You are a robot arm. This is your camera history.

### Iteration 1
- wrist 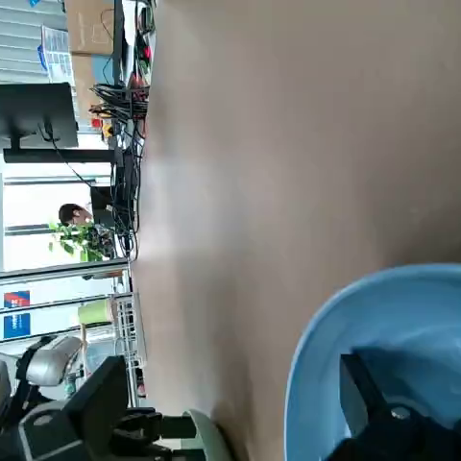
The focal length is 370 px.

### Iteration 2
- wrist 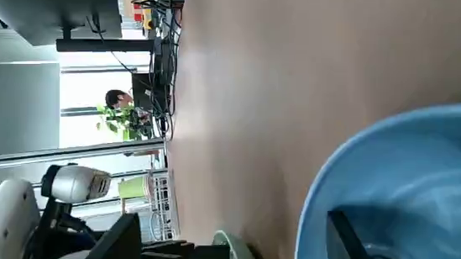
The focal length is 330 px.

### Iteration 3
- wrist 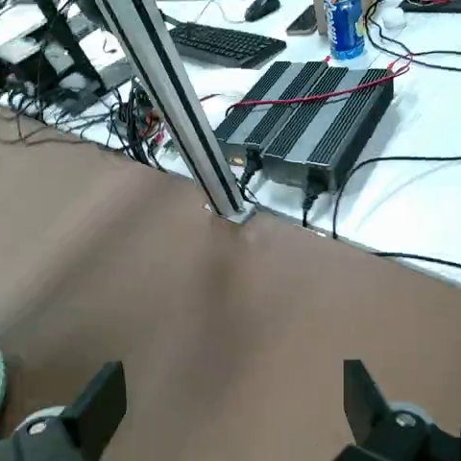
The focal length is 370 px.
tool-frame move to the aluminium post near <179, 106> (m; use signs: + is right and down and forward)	(-0.08, -0.16, +0.27)
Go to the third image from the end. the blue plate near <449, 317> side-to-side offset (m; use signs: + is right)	+0.07
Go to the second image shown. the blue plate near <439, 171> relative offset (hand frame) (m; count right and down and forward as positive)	(+0.07, -0.04, -0.04)
